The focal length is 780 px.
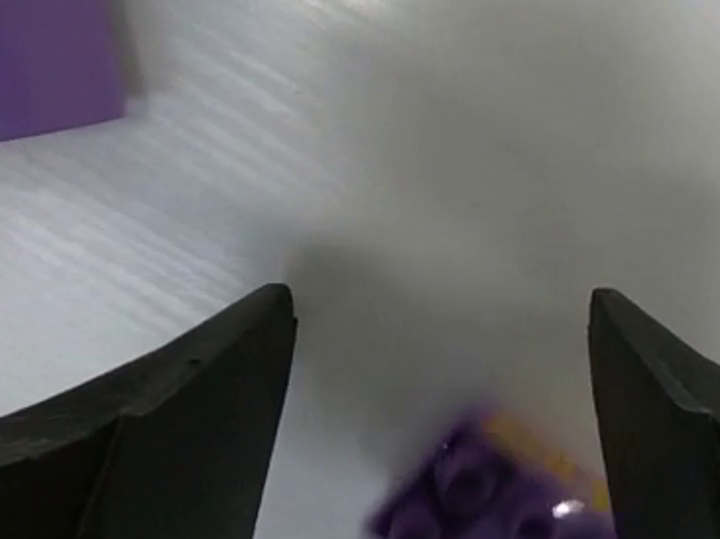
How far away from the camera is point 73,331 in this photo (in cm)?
16.0

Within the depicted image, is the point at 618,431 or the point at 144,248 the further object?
the point at 144,248

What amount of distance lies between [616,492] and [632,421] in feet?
0.063

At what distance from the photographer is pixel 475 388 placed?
0.157 meters

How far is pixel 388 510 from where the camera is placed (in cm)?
16.6

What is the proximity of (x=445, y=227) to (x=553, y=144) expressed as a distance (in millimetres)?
26

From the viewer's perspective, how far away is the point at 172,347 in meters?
0.114

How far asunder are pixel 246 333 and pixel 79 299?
4.8cm

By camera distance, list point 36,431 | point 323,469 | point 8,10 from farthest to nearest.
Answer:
point 323,469
point 8,10
point 36,431

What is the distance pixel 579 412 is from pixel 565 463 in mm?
12

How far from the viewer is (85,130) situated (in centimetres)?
14.7

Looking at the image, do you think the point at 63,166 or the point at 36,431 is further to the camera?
the point at 63,166

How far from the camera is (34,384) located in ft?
0.537

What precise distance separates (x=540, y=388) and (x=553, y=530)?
0.091ft

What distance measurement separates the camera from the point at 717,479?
0.237 ft

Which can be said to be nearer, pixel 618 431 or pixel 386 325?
pixel 618 431

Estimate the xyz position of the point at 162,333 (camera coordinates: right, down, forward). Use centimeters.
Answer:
(-3.8, 1.2, 15.8)

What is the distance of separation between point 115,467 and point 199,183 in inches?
2.95

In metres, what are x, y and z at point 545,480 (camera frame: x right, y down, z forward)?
(0.038, 0.043, 0.157)

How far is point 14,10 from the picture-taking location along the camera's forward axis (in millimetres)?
116

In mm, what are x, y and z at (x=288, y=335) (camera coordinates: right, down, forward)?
(-13, 12, 151)

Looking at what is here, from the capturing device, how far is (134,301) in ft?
0.515

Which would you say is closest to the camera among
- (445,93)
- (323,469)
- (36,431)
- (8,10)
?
(36,431)
